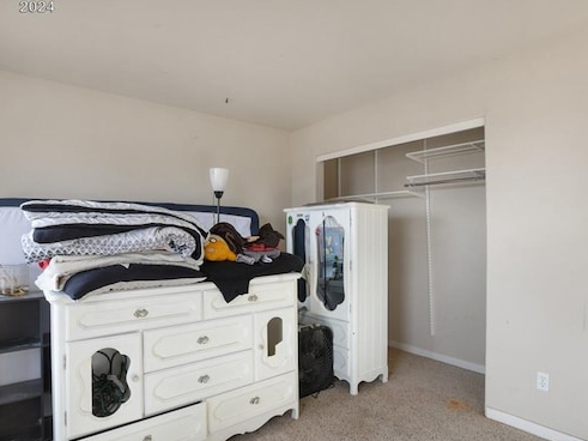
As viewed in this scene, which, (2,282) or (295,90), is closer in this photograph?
(2,282)

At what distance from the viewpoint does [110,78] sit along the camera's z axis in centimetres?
275

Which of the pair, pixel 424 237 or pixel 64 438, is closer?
pixel 64 438

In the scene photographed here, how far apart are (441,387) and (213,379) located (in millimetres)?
1831

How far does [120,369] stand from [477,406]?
2.29 meters

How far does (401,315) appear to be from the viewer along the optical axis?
3817 mm

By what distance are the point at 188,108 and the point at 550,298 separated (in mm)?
3134

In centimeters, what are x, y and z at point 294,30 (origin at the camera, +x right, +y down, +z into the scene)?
(1, -105, 207)

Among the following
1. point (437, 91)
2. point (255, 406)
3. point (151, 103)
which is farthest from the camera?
point (151, 103)

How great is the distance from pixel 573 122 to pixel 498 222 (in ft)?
2.29

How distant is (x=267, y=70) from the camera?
8.46 feet

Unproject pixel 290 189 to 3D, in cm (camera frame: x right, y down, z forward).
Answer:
(-3, -33, 408)

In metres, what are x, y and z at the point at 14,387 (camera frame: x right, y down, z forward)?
(-1.66, 1.00, 2.31)

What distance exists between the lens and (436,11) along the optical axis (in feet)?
6.06

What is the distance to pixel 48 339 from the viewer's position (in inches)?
87.8

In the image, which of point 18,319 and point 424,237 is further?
point 424,237

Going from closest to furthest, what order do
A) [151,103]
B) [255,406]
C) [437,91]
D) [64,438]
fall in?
[64,438] < [255,406] < [437,91] < [151,103]

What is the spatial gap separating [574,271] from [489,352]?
750mm

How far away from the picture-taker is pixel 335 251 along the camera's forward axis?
9.71 feet

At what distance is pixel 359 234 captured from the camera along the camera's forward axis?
2.82 metres

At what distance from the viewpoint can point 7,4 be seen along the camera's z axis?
1.93 meters

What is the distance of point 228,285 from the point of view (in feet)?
6.81

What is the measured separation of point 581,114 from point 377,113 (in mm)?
1502
